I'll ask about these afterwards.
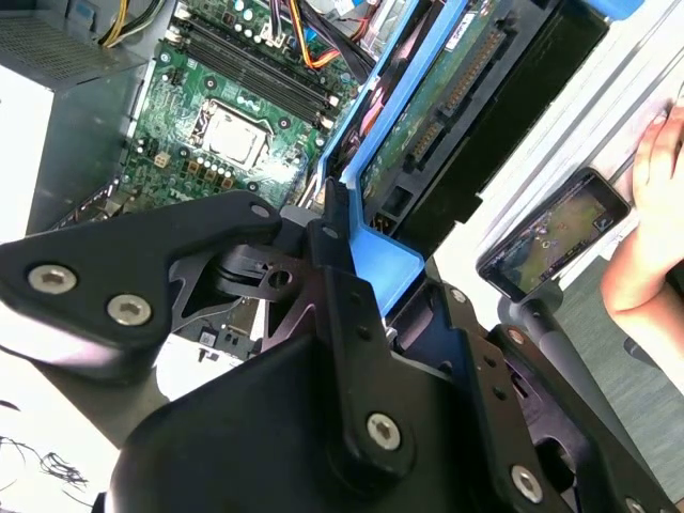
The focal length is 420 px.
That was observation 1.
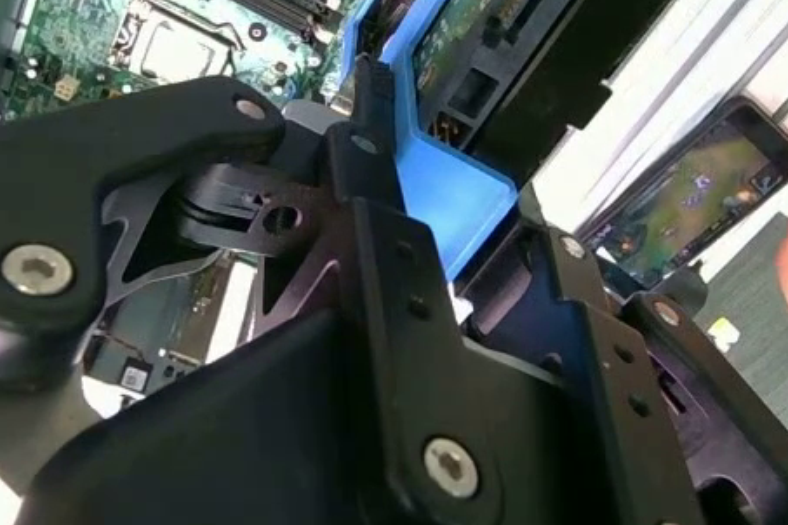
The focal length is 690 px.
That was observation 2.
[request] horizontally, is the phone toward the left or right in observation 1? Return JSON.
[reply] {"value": "right"}
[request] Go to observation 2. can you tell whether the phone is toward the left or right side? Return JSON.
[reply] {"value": "right"}
